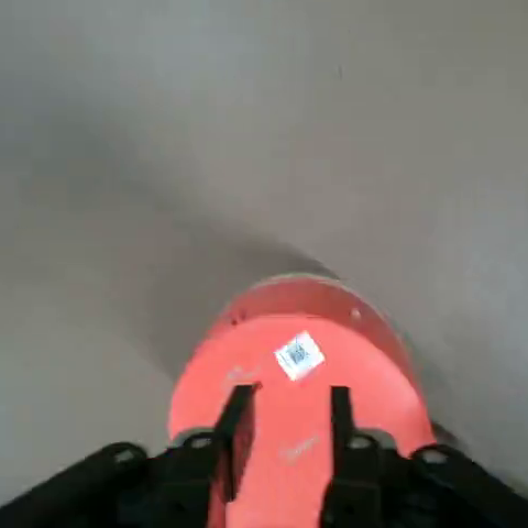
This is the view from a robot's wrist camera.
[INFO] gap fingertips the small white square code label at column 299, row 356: 4 inches
